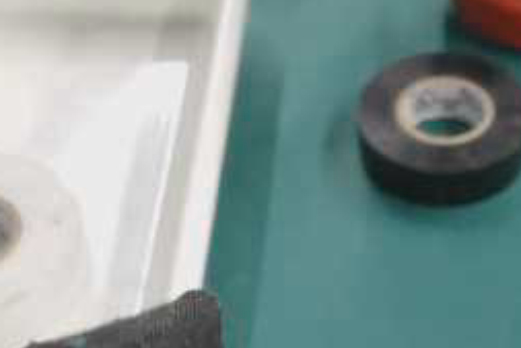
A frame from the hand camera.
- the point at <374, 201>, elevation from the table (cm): 0
